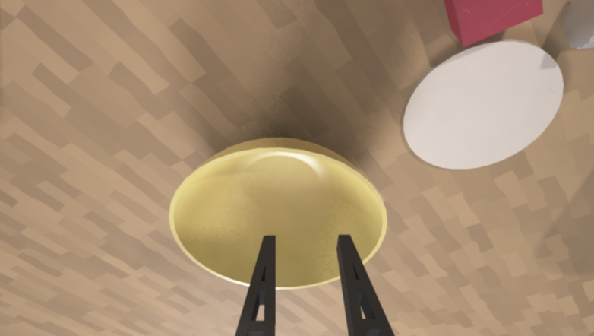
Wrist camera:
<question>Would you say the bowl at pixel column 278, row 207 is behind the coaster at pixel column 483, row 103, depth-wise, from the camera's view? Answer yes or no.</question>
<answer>yes</answer>
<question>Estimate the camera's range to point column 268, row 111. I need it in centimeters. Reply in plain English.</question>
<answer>The camera is separated from point column 268, row 111 by 26.3 centimeters.</answer>
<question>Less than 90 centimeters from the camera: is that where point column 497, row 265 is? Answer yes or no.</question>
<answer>yes</answer>
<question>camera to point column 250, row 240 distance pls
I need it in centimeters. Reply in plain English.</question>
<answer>Point column 250, row 240 is at a depth of 32.5 centimeters.</answer>
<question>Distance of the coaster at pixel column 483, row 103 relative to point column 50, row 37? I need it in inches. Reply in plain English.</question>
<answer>The distance from point column 50, row 37 to the coaster at pixel column 483, row 103 is 10.7 inches.</answer>
